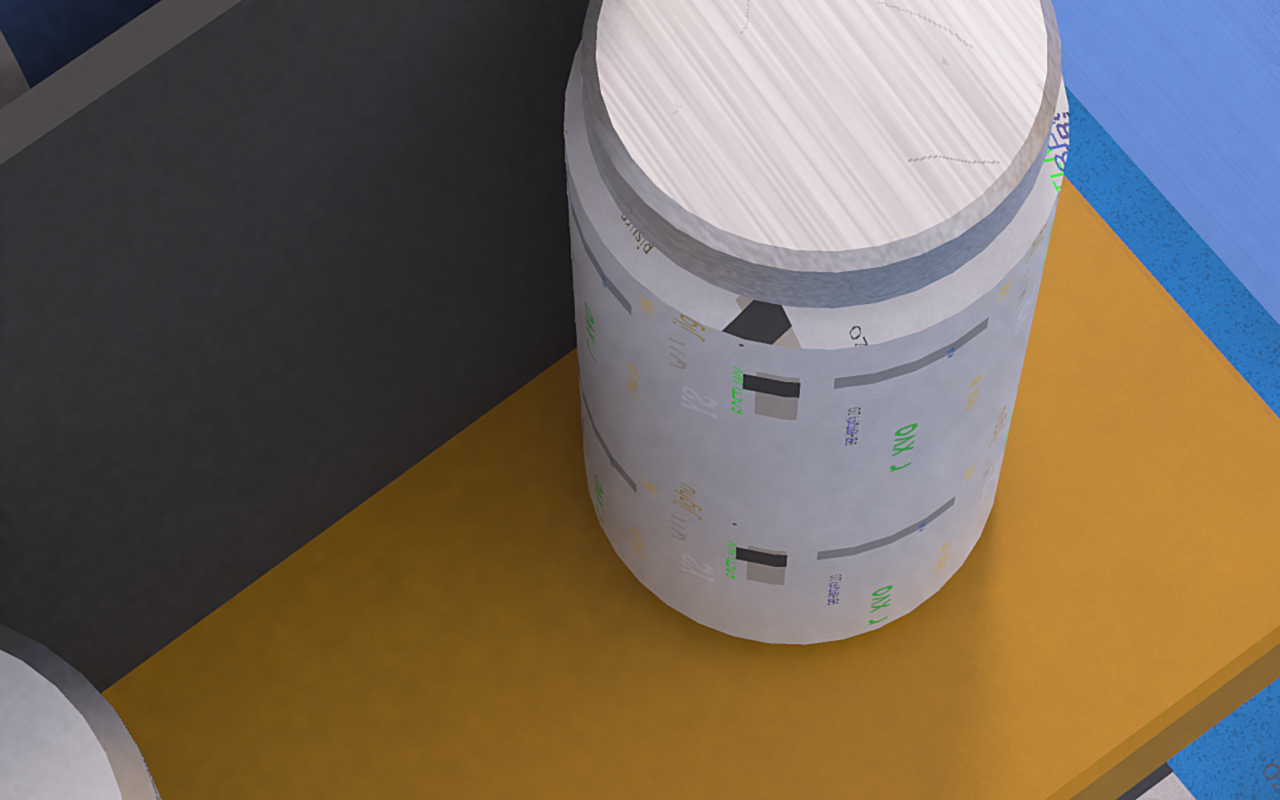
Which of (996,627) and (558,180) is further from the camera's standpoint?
(996,627)

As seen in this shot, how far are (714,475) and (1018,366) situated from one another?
0.048 meters

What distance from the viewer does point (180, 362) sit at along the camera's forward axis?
519 millimetres

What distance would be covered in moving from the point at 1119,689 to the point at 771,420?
113 millimetres

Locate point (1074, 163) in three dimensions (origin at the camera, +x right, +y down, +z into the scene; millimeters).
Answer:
(173, -94, 1481)

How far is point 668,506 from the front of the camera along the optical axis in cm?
55.4

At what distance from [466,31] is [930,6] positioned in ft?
0.208

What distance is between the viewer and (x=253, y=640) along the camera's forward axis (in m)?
0.599

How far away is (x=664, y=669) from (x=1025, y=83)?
0.153 m

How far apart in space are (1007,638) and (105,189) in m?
0.194

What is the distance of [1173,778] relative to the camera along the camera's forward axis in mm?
1381

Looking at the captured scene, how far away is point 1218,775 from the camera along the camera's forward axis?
1382 mm

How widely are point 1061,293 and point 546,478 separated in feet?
0.302

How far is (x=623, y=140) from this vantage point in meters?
0.474

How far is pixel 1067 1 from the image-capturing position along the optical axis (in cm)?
144.4

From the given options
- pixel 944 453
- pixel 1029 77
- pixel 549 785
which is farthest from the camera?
pixel 549 785

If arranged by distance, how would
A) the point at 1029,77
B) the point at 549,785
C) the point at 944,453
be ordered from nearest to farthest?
the point at 1029,77 < the point at 944,453 < the point at 549,785

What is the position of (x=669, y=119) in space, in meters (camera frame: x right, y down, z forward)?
(0.004, -0.036, 0.475)

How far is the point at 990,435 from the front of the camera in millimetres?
548

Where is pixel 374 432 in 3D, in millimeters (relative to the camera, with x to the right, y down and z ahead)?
(-42, 5, 587)

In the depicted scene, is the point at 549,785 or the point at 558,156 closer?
the point at 558,156

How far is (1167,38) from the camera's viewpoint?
4.544 ft
